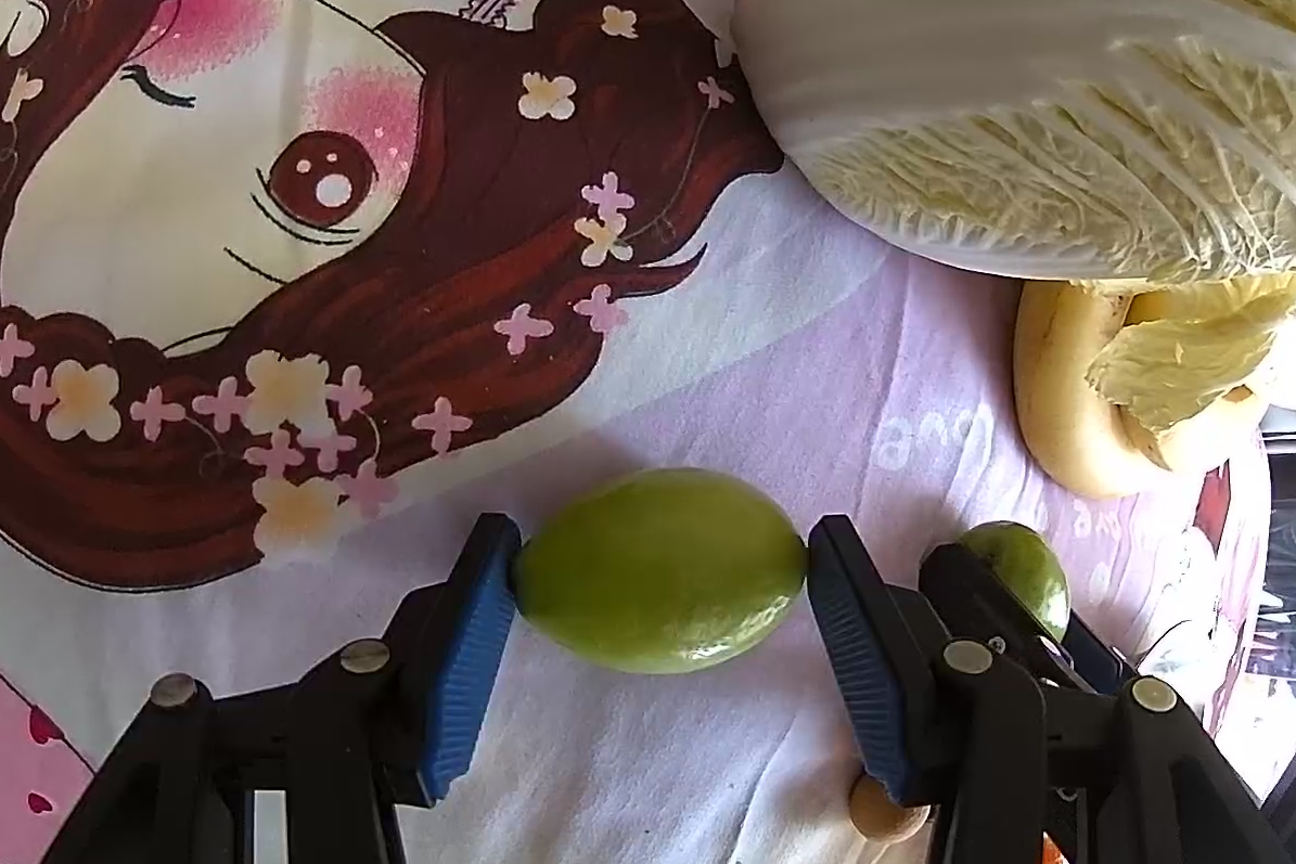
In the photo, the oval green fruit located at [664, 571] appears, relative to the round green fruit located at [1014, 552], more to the left.
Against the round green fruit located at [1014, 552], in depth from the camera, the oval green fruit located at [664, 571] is closer.
